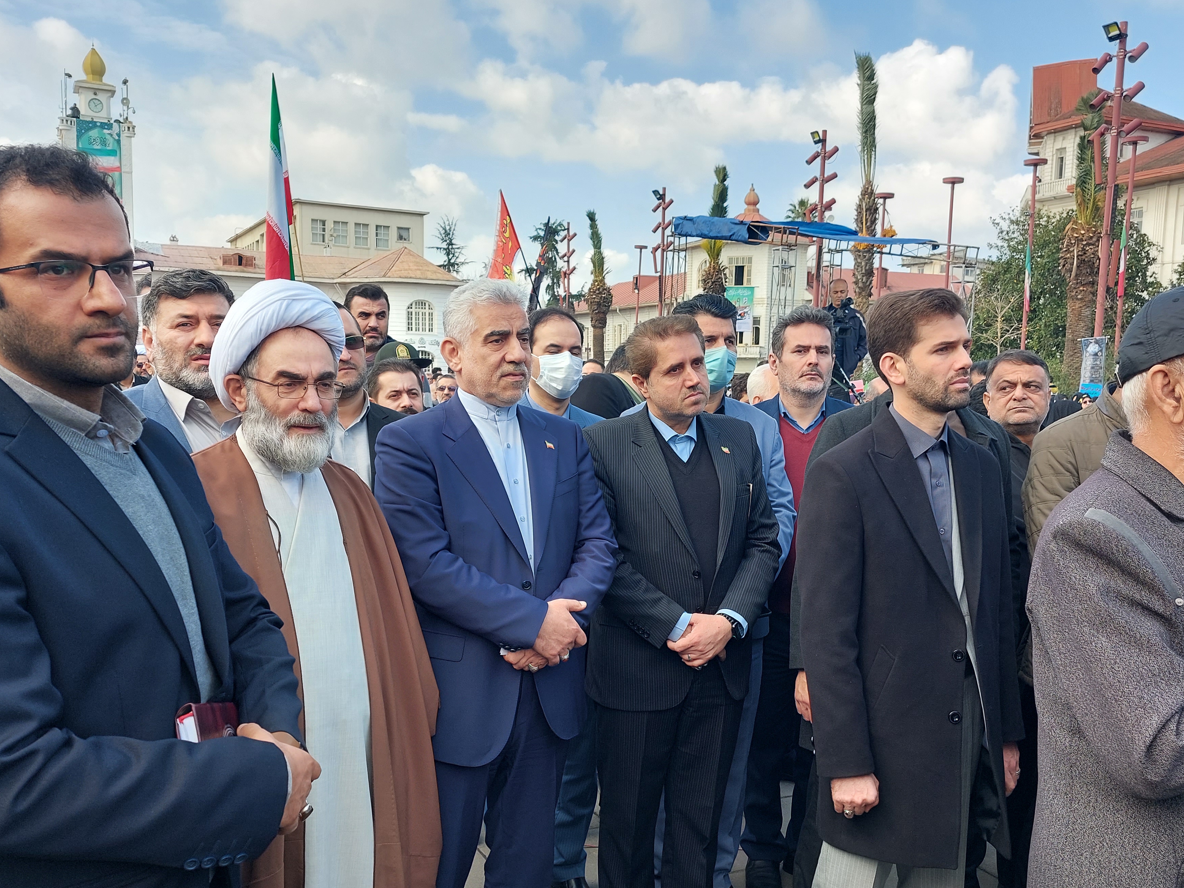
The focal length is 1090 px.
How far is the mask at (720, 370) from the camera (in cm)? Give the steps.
Opposite edges: (718, 347), (718, 392)
True span ≈ 12.2 cm
Span in pixels = 392 - 347 = 45 px
Distance from the camera = focal length * true span / span in pixels = 1090 * 12.2 / 45 = 295.5 cm
